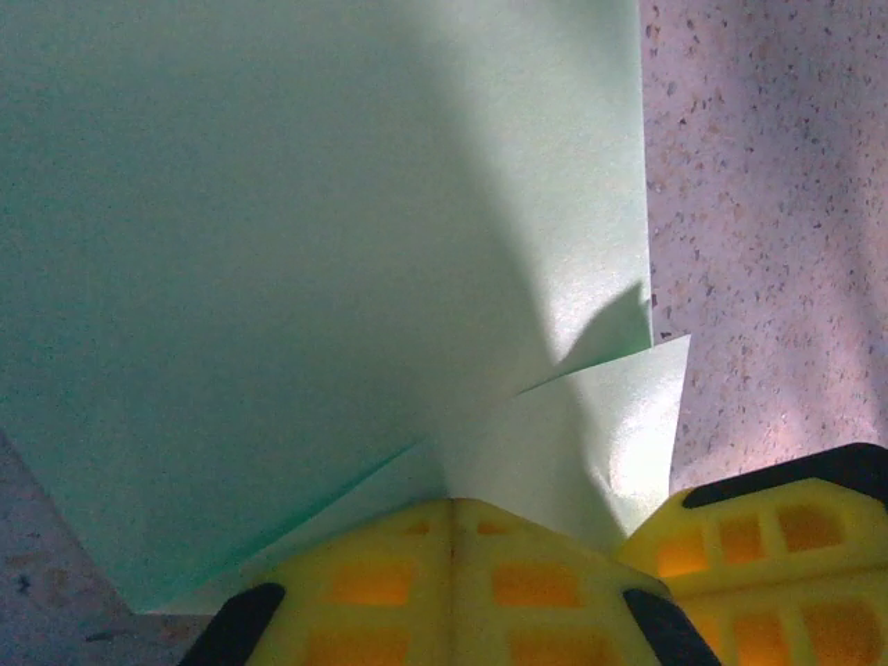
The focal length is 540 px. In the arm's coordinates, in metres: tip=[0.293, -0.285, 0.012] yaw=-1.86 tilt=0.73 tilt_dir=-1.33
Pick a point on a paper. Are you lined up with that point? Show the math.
Paper: pixel (310, 229)
Where the gripper would land if lowered vertically: (444, 526)
Offset right in the image ≈ -0.023 m
Offset up in the image ≈ 0.050 m
Image right, in the arm's axes = (cos(yaw), sin(yaw)) = (cos(-1.86), sin(-1.86)) = (-0.285, -0.958)
Image up, in the arm's axes = (-sin(yaw), cos(yaw)) = (0.958, -0.285)
Move = offset right × image right + offset up × image up = -0.023 × (-0.285, -0.958) + 0.050 × (0.958, -0.285) = (0.054, 0.008) m
Target = tip + move = (0.293, -0.285) + (0.054, 0.008) = (0.347, -0.277) m
Distance to move = √(0.054² + 0.008²) = 0.055 m
Lined up (within 0.02 m)? 0.055 ≥ 0.02, so no
